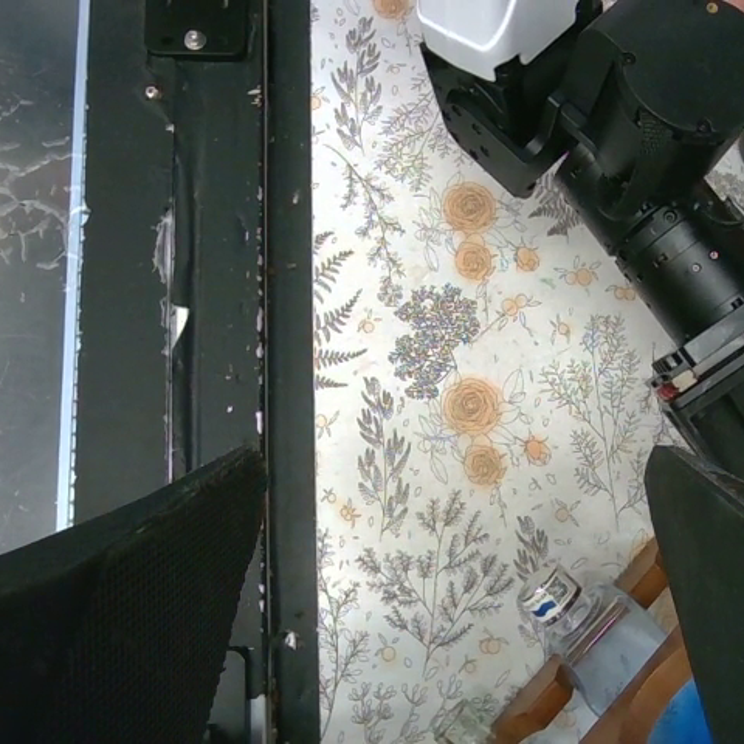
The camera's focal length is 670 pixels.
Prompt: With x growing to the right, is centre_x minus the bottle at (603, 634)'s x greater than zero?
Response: No

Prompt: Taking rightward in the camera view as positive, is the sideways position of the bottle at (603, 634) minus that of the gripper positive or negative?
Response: Positive

